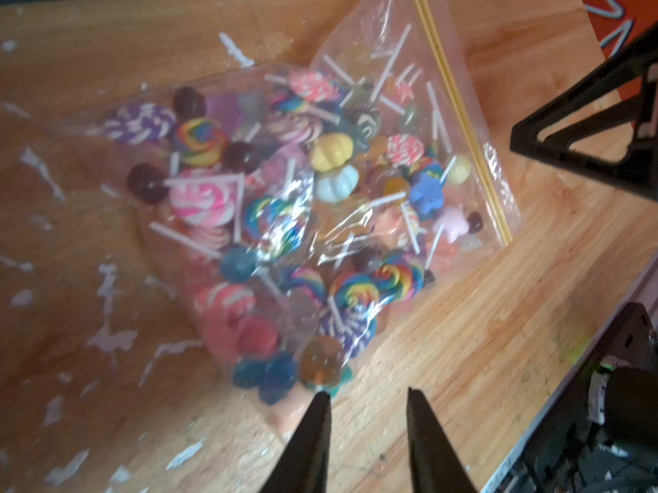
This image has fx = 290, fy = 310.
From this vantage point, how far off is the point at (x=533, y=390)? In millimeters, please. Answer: 202 mm
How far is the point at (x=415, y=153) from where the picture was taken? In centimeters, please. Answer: 16 cm
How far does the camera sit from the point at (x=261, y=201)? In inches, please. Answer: 5 in
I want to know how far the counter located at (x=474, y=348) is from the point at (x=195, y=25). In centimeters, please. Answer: 25 cm
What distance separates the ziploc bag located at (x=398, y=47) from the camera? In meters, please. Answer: 0.17 m
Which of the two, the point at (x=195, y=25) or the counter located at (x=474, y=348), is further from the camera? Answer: The counter located at (x=474, y=348)
